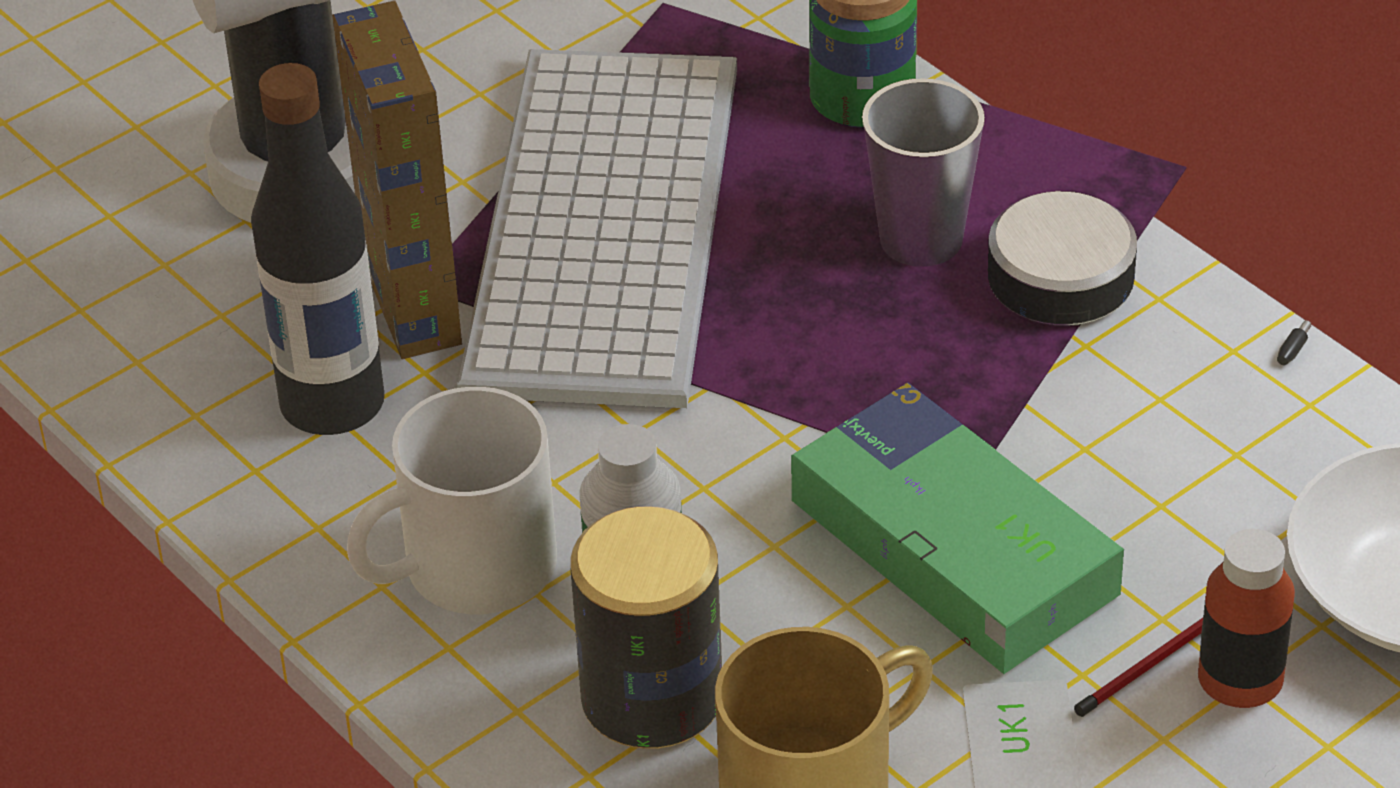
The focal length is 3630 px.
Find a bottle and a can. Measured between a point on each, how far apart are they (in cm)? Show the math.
Bottle: at (313, 267), depth ≈ 195.2 cm
Can: at (1062, 258), depth ≈ 207.3 cm
Offset across the image ≈ 41.5 cm
Depth offset = 207.3 − 195.2 = 12.1 cm
Distance = √(offset across the image² + depth offset²) = √(41.5² + 12.1²) = 43.2 cm
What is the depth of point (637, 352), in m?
2.054
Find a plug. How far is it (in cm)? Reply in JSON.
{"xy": [1293, 343], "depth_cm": 205.5}
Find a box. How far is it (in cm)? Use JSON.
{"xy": [399, 177], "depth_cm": 199.0}
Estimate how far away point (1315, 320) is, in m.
3.359
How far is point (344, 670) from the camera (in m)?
1.912
